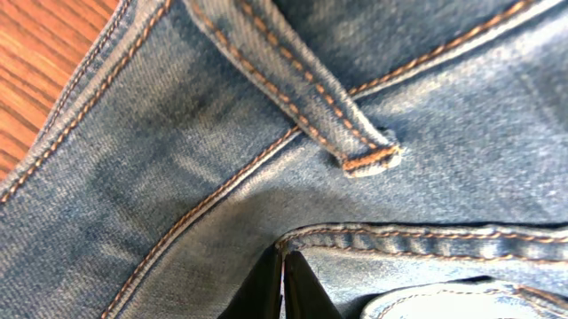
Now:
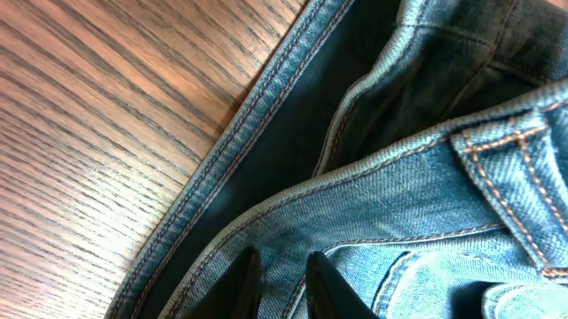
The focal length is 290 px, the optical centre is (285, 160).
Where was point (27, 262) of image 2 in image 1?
out of view
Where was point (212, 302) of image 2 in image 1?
on the gripper
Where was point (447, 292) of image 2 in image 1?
out of view
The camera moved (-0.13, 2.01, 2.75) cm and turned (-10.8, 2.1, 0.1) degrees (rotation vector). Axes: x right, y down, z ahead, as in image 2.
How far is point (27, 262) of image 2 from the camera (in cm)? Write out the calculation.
Match in image 1: out of view, so can't triangulate
Depth ≈ 10.4 cm
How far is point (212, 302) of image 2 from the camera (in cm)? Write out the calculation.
Match in image 1: it moves with the camera, so can't triangulate
Depth ≈ 5.9 cm
